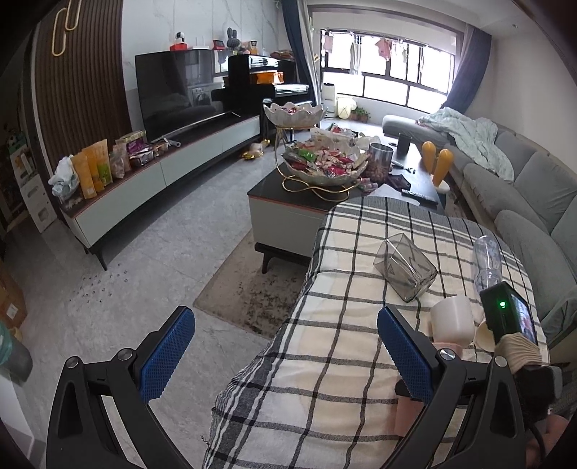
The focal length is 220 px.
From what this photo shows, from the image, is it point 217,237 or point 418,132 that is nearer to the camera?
point 217,237

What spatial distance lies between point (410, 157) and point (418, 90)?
3779 mm

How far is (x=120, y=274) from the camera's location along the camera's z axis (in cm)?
96.8

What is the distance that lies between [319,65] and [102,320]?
4.702 m

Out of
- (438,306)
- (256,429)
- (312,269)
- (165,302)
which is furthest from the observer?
(165,302)

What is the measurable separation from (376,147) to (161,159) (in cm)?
123.1

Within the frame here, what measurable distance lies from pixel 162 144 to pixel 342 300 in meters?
1.462

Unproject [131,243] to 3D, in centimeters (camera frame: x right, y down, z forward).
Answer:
(-97.2, -1.0, 115.1)

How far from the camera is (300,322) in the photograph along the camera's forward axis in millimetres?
293

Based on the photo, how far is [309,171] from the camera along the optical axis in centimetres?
64.4

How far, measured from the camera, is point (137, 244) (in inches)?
45.15

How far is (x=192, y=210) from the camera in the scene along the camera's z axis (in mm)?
1396

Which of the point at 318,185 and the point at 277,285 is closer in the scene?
the point at 318,185

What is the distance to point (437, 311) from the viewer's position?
0.820 feet

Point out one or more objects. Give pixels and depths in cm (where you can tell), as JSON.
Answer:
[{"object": "checked cloth", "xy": [342, 361], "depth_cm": 24.9}, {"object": "coffee table", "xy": [289, 208], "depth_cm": 69.0}, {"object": "pink cup", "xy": [410, 415]}, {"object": "grey sofa", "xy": [534, 201]}]

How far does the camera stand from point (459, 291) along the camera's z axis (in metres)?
0.316

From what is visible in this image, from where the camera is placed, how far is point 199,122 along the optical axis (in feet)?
5.647

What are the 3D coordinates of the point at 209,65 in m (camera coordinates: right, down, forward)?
(-0.721, -1.697, 1.492)
